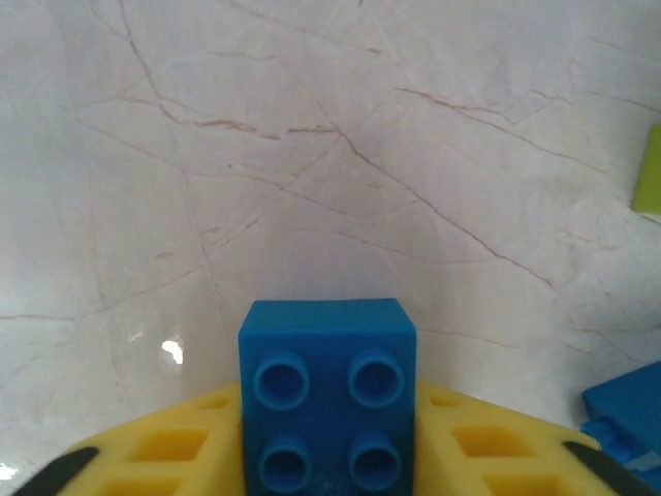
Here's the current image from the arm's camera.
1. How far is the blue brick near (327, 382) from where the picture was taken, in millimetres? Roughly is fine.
71
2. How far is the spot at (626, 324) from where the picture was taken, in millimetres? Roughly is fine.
93
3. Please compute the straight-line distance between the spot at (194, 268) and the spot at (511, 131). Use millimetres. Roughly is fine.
74
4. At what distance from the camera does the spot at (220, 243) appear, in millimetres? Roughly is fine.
87
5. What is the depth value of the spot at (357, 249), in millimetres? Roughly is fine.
88
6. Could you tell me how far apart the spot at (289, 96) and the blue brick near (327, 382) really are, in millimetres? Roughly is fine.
56
